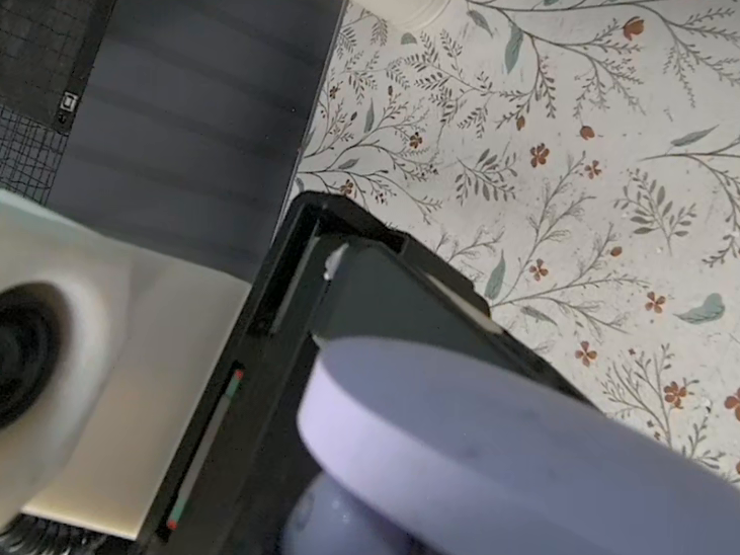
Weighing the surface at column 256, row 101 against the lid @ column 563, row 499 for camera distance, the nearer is the lid @ column 563, row 499.
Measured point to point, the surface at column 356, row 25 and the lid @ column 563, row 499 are 0.668 m apart.
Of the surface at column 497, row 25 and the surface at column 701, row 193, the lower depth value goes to the surface at column 701, row 193.
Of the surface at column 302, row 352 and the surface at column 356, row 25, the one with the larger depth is the surface at column 356, row 25.
